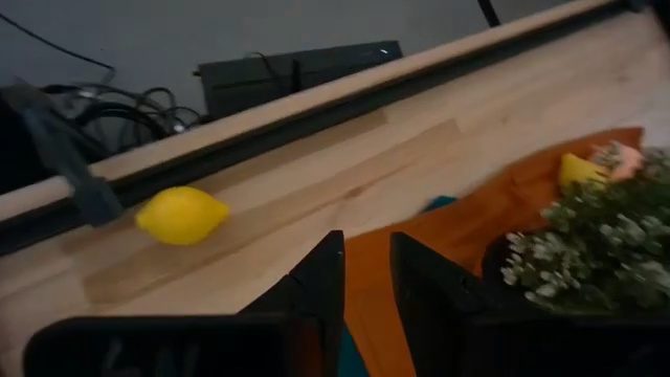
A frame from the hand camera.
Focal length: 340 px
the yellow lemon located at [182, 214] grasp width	1.8 inches.
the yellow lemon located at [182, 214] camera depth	9.5 inches.
